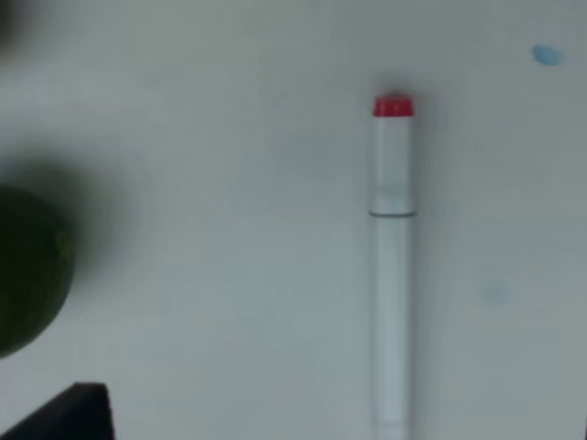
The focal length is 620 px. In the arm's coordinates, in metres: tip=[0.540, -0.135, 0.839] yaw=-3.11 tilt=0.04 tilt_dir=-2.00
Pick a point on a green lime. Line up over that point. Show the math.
Green lime: at (26, 269)
Where the gripper would land: (336, 233)
Offset right in the picture ≈ -0.094 m
Offset up in the picture ≈ 0.002 m
Picture right, in the arm's axes = (cos(yaw), sin(yaw)) = (cos(-3.11), sin(-3.11)) = (-1.000, -0.032)
Picture up, in the arm's axes = (-sin(yaw), cos(yaw)) = (0.032, -1.000)
Move = offset right · picture right + offset up · picture up = -0.094 · (-1.000, -0.032) + 0.002 · (0.032, -1.000) = (0.094, 0.001) m
Goal = tip + move = (0.540, -0.135) + (0.094, 0.001) = (0.634, -0.134) m
Length of the move = √(0.094² + 0.001²) = 0.094 m
Already lined up (within 0.02 m)? 0.094 ≥ 0.02, so no
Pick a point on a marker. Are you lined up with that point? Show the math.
Marker: at (393, 289)
Where the gripper would land: (336, 233)
Offset right in the picture ≈ 0.018 m
Offset up in the picture ≈ -0.017 m
Picture right, in the arm's axes = (cos(yaw), sin(yaw)) = (cos(-3.11), sin(-3.11)) = (-1.000, -0.032)
Picture up, in the arm's axes = (-sin(yaw), cos(yaw)) = (0.032, -1.000)
Move = offset right · picture right + offset up · picture up = 0.018 · (-1.000, -0.032) + (-0.017) · (0.032, -1.000) = (-0.019, 0.016) m
Goal = tip + move = (0.540, -0.135) + (-0.019, 0.016) = (0.521, -0.119) m
Length of the move = √((-0.019)² + 0.016²) = 0.025 m
Lined up (within 0.02 m)? 0.025 ≥ 0.02, so no
